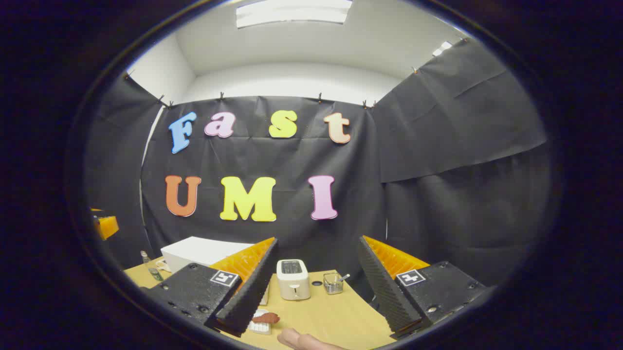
- viewer distance to the surface at (x=378, y=213) (centimetres): 98.0
- depth at the microwave oven located at (x=199, y=252) (centimetres): 48.7
- depth to the white toaster located at (x=292, y=285) (centimetres): 47.4
